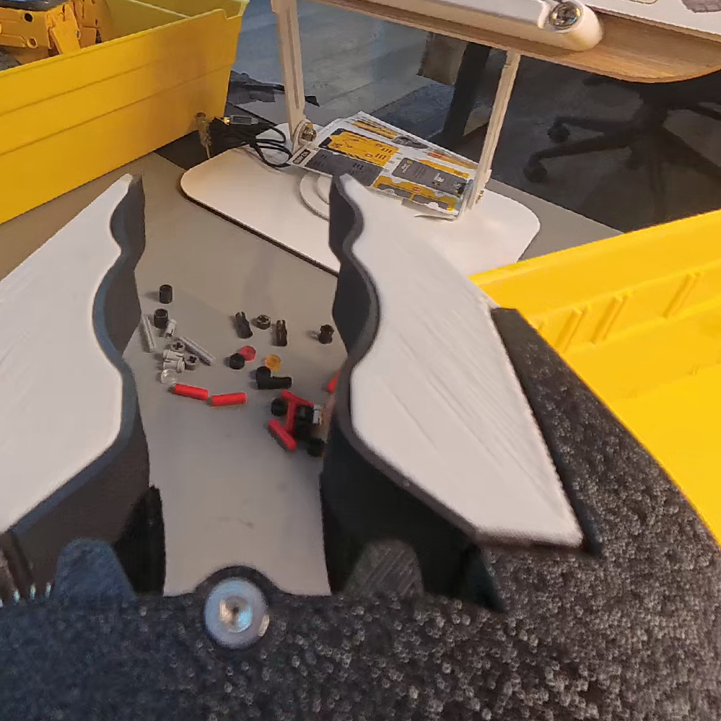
Query: Let me know the depth of the point at (693, 118). A rough figure will do.
Result: 243 centimetres
Query: ok so the point at (329, 119) and the point at (6, 248), which one is further away from the camera in this shot
Result: the point at (329, 119)
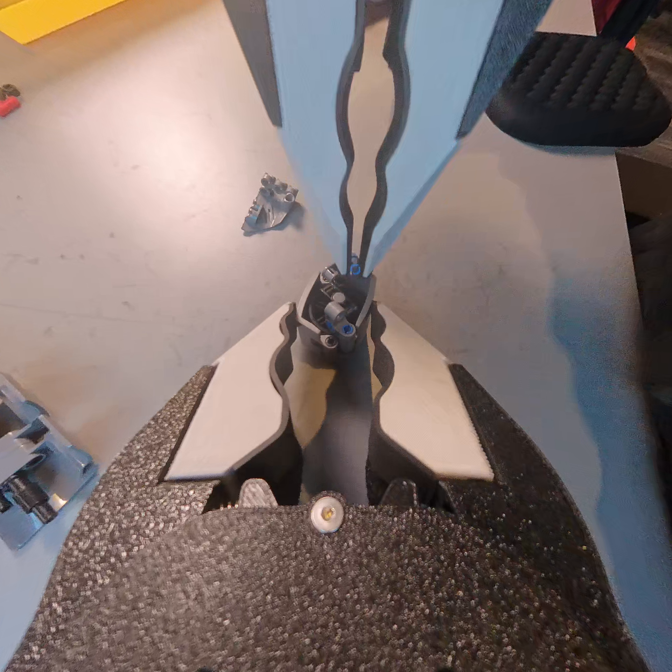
Query: Let me know the depth of the larger grey brick build located at (29, 469). A rough figure will do.
Result: 12 centimetres
Query: ok so the black chair seat located at (581, 91) and the table located at (145, 291), which one is further away from the camera in this shot
Result: the black chair seat
